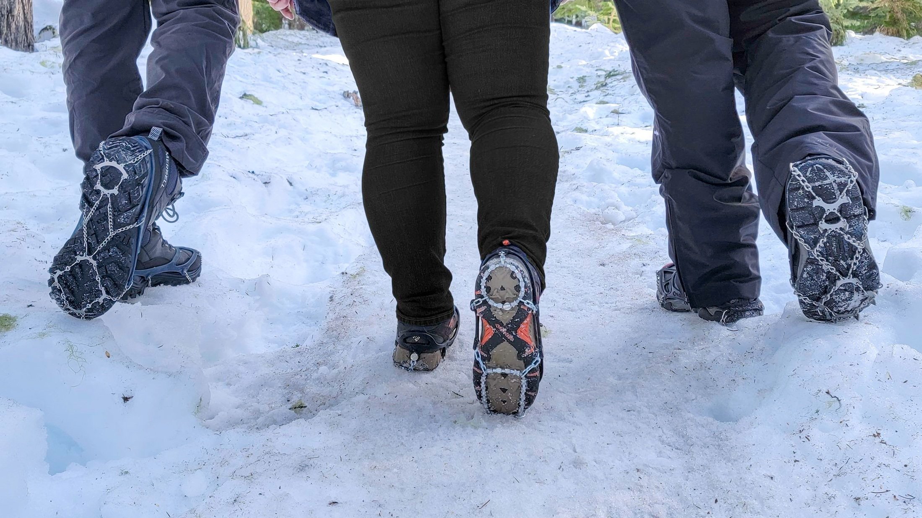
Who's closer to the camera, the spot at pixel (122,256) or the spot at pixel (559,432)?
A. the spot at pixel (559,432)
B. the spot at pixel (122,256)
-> A. the spot at pixel (559,432)
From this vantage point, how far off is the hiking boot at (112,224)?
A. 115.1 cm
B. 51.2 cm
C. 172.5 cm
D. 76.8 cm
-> A. 115.1 cm
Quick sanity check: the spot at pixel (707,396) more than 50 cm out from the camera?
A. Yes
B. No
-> A. Yes
